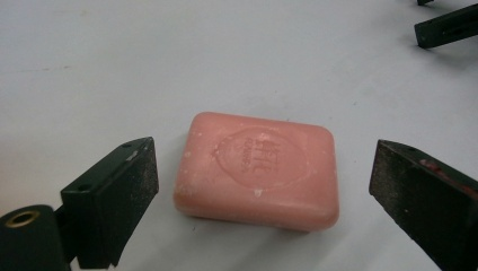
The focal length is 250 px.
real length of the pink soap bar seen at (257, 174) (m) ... 0.07
